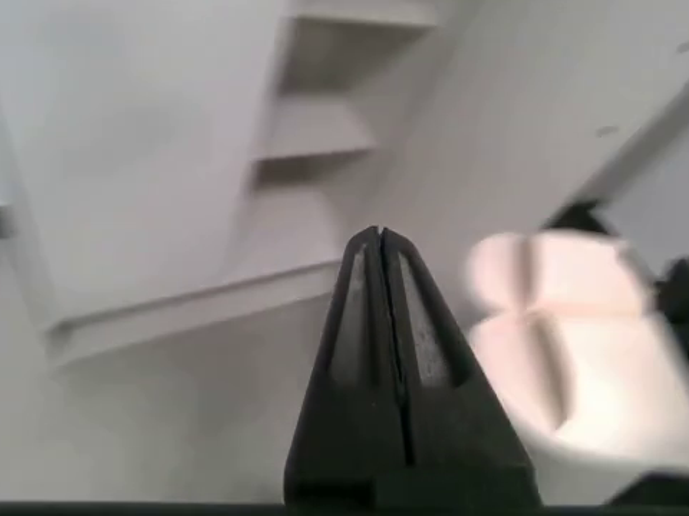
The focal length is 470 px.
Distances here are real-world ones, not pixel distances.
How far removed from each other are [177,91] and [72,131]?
84 millimetres

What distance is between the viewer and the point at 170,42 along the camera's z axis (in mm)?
341

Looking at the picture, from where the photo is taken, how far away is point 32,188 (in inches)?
14.08

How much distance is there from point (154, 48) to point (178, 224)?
18.8cm

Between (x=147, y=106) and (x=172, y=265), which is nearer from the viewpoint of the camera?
(x=147, y=106)

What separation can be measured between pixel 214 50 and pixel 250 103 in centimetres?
6.4

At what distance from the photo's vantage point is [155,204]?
0.443 m

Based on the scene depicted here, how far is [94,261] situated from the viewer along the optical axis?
1.475 feet

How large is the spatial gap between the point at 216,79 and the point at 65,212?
171 millimetres

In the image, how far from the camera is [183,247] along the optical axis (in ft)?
1.670

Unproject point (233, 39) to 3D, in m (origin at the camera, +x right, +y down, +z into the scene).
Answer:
(-0.089, -0.173, 0.368)

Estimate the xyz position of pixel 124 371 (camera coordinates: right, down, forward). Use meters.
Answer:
(-0.328, 0.169, 0.683)

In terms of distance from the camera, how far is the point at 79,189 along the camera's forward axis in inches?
15.12

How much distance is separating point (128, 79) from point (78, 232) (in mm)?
154

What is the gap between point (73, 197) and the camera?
385 millimetres

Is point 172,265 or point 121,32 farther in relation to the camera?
point 172,265

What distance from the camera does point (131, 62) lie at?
1.099 ft

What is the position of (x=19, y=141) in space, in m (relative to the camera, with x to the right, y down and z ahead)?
(-0.232, -0.083, 0.327)

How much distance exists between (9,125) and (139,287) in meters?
0.236

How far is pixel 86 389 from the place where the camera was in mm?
656
